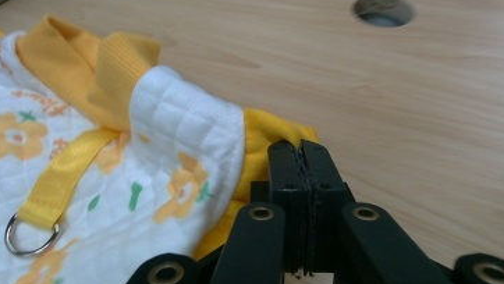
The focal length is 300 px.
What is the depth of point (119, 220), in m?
0.13
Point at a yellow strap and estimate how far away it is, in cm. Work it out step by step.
Location: (42, 210)
Edges: (31, 223), (97, 129)
Apparent span = √((97 - 31)² + (223 - 129)²) = 115 px
Physical span ≈ 5.6 cm
Depth = focal length · physical span / apparent span = 300 · 5.6 / 115 = 14.6 cm
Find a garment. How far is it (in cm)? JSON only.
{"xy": [66, 82], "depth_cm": 17.4}
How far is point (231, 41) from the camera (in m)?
0.23
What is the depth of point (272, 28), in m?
0.24
